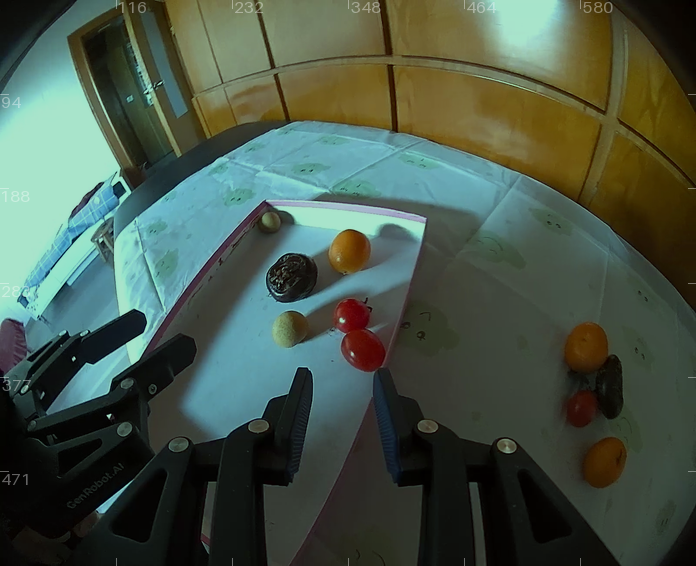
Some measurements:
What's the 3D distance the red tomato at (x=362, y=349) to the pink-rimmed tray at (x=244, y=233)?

Approximately 7 inches.

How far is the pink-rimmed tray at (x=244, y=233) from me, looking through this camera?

Approximately 11 inches.

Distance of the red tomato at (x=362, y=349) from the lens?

Approximately 7 inches.

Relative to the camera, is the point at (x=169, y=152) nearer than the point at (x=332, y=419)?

No.

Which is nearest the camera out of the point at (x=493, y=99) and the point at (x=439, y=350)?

The point at (x=439, y=350).

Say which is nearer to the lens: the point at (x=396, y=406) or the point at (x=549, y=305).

The point at (x=396, y=406).

